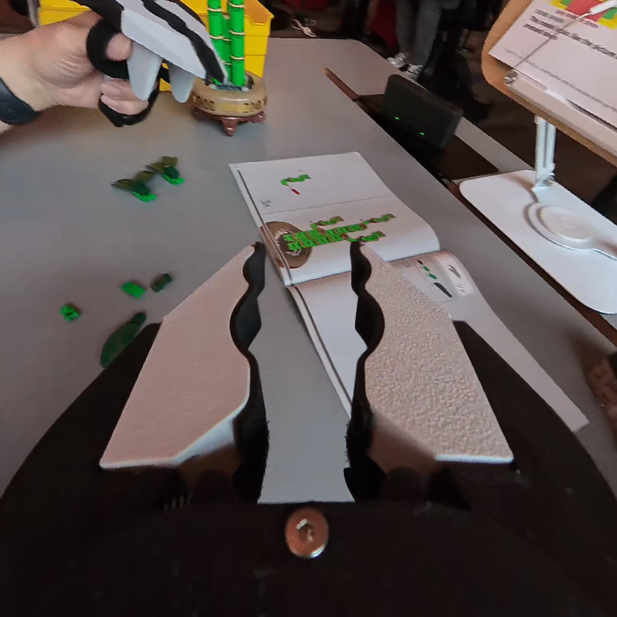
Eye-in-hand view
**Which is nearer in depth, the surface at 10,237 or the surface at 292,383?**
The surface at 292,383

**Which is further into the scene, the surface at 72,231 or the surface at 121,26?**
The surface at 72,231

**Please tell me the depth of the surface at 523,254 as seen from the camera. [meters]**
Approx. 0.401 metres

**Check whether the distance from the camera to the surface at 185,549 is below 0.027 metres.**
No

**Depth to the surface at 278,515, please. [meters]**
Approx. 0.055 metres

